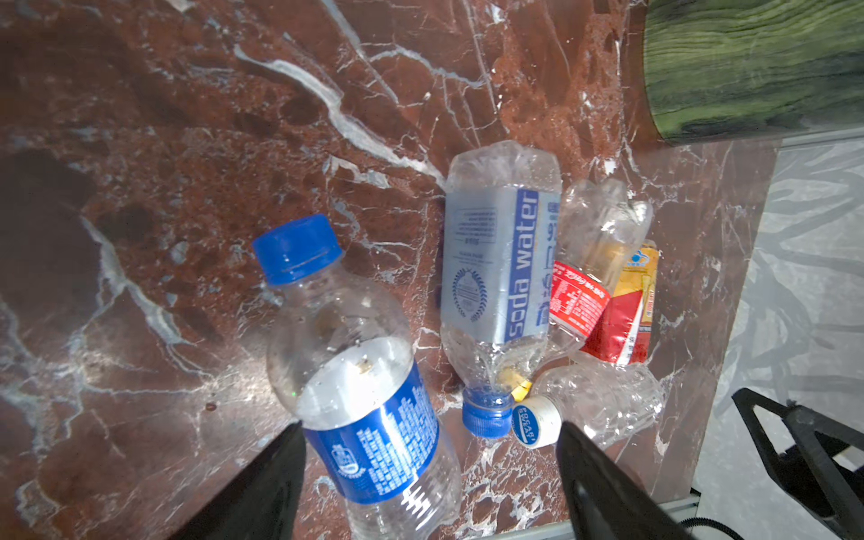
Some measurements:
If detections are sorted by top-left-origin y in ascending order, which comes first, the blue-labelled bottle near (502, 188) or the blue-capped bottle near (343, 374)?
The blue-labelled bottle.

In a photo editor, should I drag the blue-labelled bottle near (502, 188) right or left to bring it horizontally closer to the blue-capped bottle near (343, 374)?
Left.

